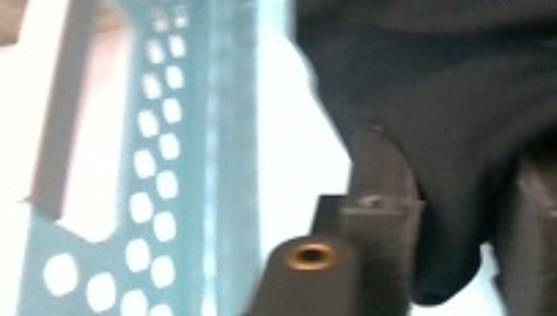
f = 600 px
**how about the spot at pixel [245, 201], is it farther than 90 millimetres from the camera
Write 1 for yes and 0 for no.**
1

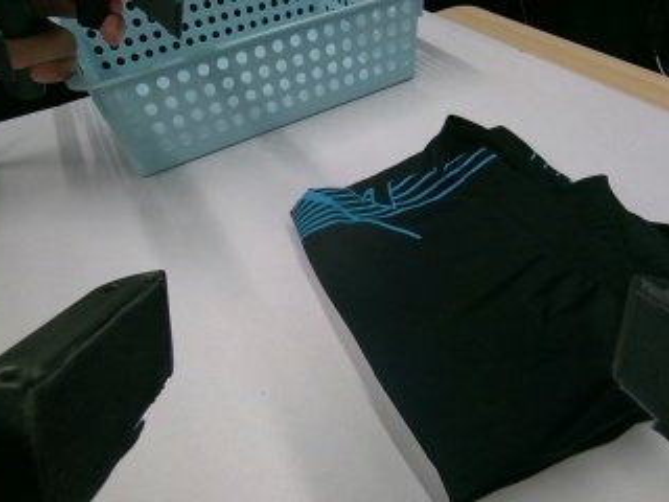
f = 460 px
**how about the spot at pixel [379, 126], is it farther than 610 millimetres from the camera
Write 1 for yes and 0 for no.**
0

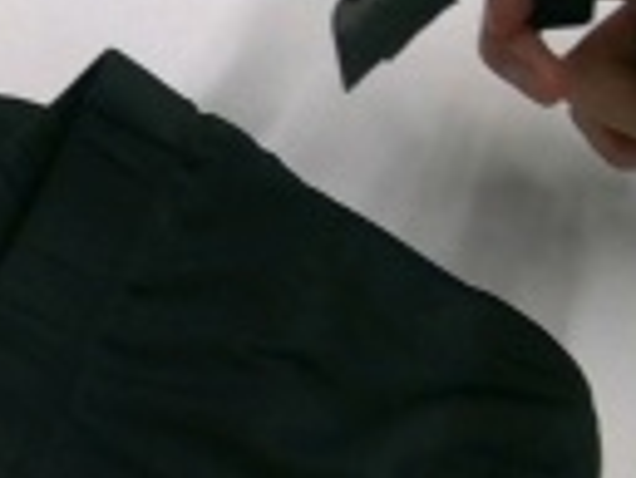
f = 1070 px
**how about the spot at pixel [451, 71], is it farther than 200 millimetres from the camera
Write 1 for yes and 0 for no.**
1

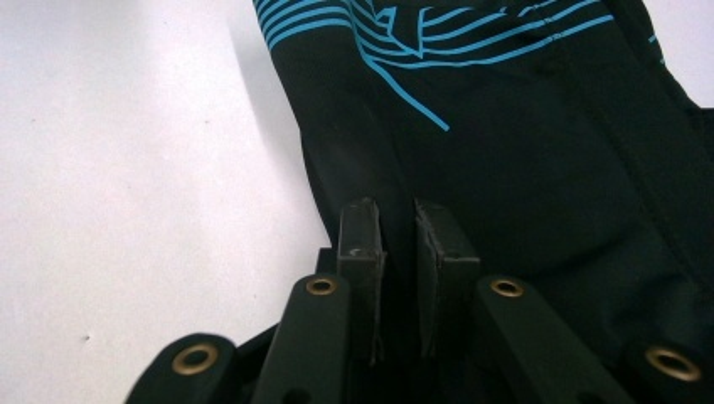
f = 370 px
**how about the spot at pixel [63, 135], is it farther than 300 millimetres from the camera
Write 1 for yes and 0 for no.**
0

